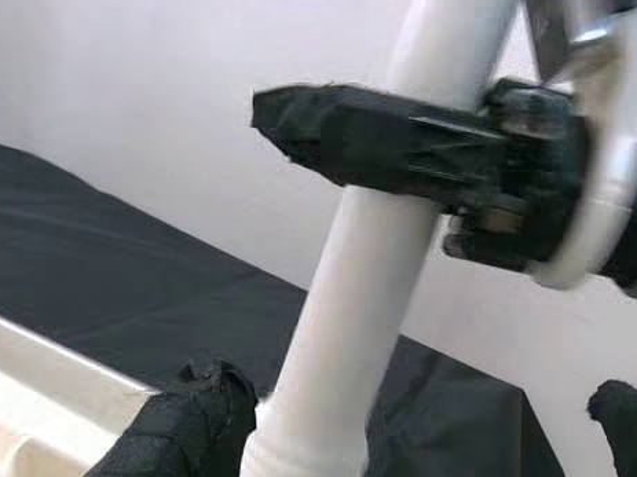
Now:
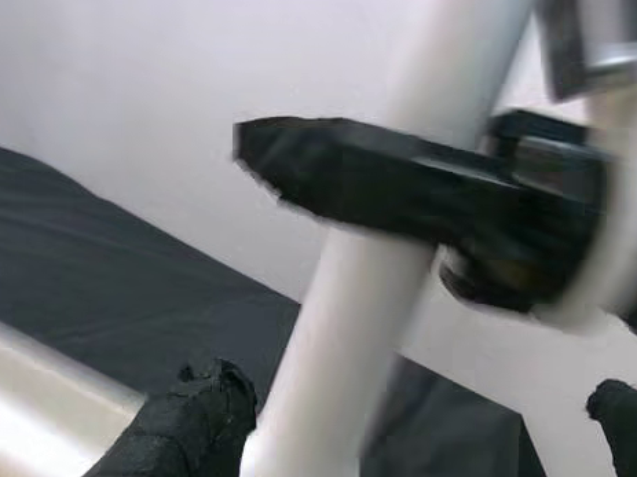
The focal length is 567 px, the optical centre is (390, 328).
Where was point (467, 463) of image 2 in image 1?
[472, 438]
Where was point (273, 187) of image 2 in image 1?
moved
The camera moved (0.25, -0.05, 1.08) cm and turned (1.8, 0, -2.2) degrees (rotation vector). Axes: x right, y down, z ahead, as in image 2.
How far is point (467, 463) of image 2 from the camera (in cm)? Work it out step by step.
In image 1: (472, 438)
Lens distortion: small
With the camera's turn undone = (472, 438) rotated by (-1.8, 0, 2.2) degrees = (468, 460)
Shift in y = 460 - 463 = -3 px, too small to triangulate
Depth by eye: about 42.8 cm
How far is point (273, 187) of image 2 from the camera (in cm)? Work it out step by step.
In image 1: it moved, so can't triangulate
Depth by eye: about 15.7 cm
